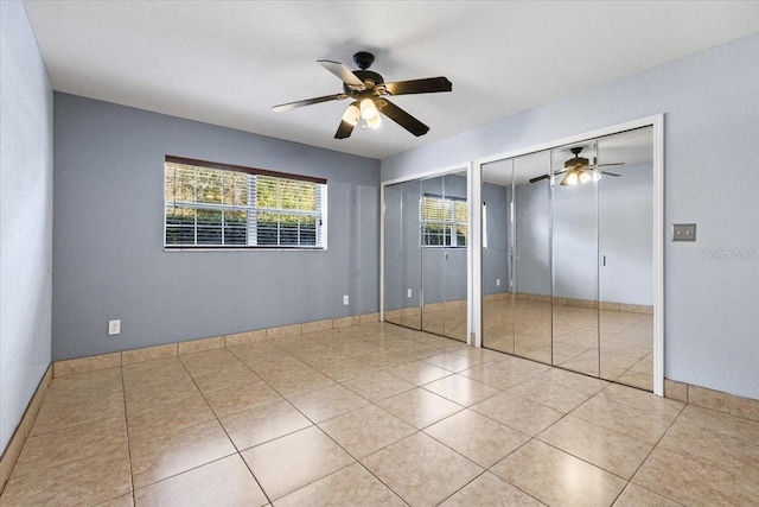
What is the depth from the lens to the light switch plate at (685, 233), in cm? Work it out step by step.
Edges: (672, 232), (696, 232)
Actual size across the view ≈ 18.2 cm
Apparent size = 696 − 672 = 24 px
Focal length ≈ 340 px
Distance from the camera = focal length × actual size / apparent size = 340 × 18.2 / 24 = 257.8 cm
